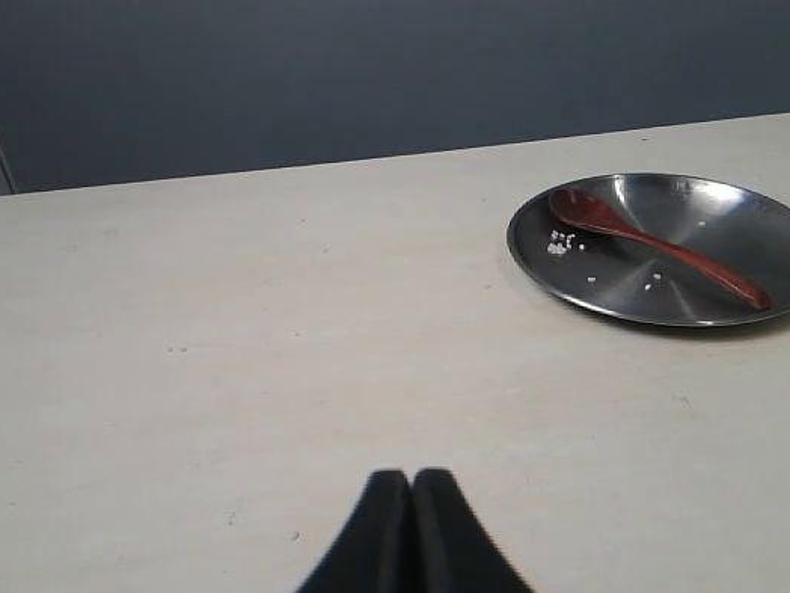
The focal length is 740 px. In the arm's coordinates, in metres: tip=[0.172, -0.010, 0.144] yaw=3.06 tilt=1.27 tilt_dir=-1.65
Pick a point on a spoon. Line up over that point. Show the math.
Spoon: pixel (661, 248)
Where the gripper would land: below the picture
Gap right in the picture ≈ 0.161 m
Gap up in the picture ≈ 0.333 m
Picture right, in the arm's axes = (cos(yaw), sin(yaw)) = (cos(3.06), sin(3.06)) = (-0.997, 0.082)
Picture up, in the arm's axes = (-sin(yaw), cos(yaw)) = (-0.082, -0.997)
Move = gap right · picture right + gap up · picture up = 0.161 · (-0.997, 0.082) + 0.333 · (-0.082, -0.997) = (-0.188, -0.319) m
Goal = tip + move = (0.172, -0.010) + (-0.188, -0.319) = (-0.016, -0.329) m
Distance to move = √((-0.188)² + (-0.319)²) = 0.370 m
Lined up to begin with (within 0.02 m)? 0.370 ≥ 0.02, so no
